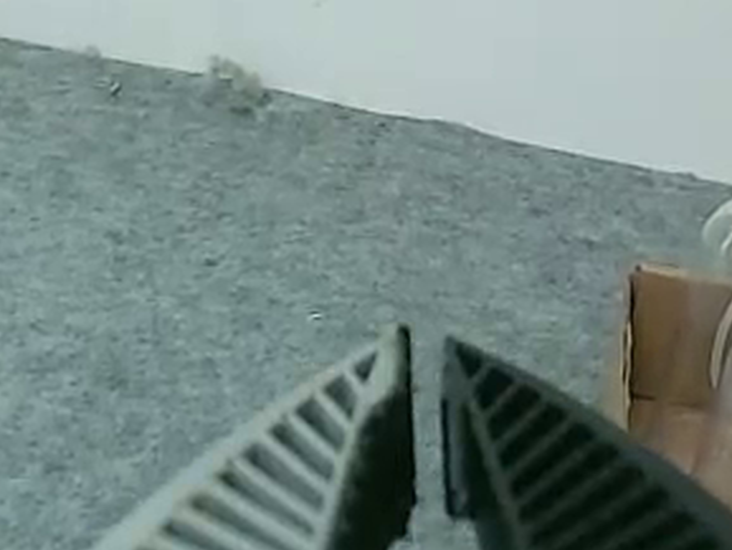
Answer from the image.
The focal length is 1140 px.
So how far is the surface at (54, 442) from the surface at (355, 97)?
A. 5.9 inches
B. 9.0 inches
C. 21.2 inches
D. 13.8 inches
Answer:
B
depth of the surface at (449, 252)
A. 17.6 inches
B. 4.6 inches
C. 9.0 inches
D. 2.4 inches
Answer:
A
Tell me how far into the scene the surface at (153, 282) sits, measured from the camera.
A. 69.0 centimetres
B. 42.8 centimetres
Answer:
B
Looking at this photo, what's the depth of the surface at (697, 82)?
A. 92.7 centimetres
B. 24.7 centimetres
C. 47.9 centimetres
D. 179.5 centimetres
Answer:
C
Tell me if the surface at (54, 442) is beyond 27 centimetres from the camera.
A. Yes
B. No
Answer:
A
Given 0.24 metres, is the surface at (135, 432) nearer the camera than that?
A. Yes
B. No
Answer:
B
